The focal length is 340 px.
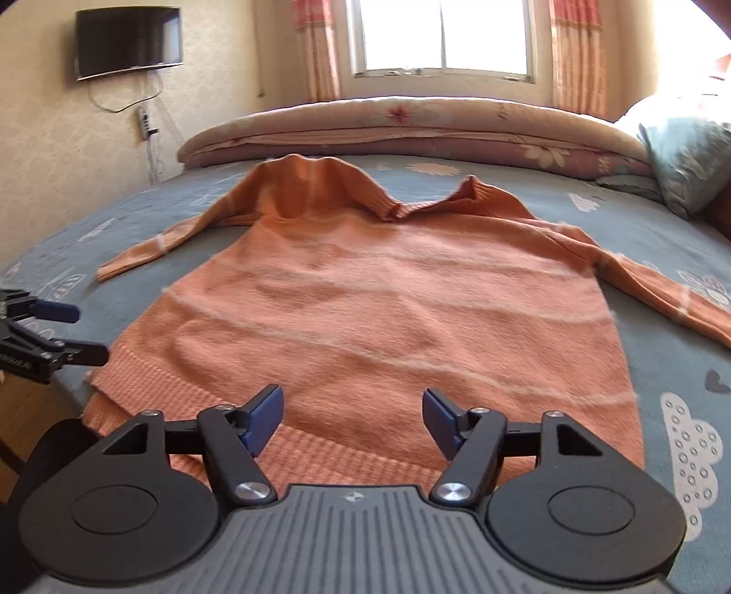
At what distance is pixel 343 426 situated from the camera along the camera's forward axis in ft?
0.684

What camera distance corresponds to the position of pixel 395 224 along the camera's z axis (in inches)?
18.86

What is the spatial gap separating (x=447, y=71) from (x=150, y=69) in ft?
6.677

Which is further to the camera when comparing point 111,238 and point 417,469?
point 111,238

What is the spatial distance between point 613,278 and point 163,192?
1.167 metres

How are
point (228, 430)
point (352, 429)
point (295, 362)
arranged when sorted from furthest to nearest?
point (295, 362) > point (352, 429) > point (228, 430)

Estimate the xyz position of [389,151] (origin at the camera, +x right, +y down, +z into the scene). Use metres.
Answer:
(0.114, -0.529, 1.013)

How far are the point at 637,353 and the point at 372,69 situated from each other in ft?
9.437

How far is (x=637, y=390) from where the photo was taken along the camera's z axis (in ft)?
0.662

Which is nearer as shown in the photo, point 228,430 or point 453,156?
point 228,430

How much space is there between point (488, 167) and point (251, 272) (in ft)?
2.538

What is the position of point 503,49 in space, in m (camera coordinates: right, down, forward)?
(1.109, -1.974, 1.770)

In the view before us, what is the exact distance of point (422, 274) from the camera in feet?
1.178

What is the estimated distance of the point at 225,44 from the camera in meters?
1.779

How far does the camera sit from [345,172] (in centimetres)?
51.6

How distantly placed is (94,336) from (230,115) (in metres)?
2.387

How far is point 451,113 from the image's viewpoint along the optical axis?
88.0cm

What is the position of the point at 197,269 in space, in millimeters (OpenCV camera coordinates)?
(-193, -56, 386)

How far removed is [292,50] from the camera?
2166 mm

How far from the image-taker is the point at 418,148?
38.41 inches

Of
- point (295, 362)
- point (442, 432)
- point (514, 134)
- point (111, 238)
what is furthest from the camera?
point (514, 134)

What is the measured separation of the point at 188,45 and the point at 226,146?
126.5cm

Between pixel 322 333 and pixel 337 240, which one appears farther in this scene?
pixel 337 240
